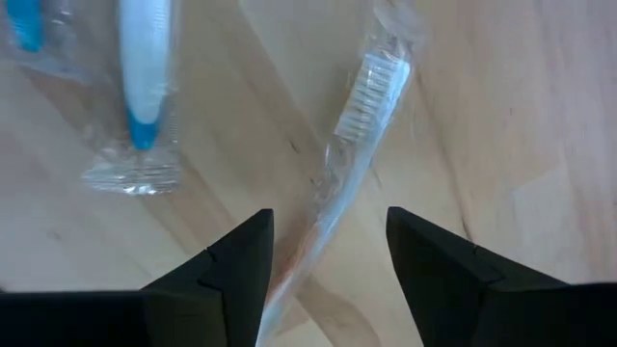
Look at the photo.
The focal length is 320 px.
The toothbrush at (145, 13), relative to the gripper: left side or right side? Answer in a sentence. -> That's left.
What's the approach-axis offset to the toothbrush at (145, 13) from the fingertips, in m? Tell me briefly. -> Approximately 0.014 meters.
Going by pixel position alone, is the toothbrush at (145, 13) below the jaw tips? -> No.
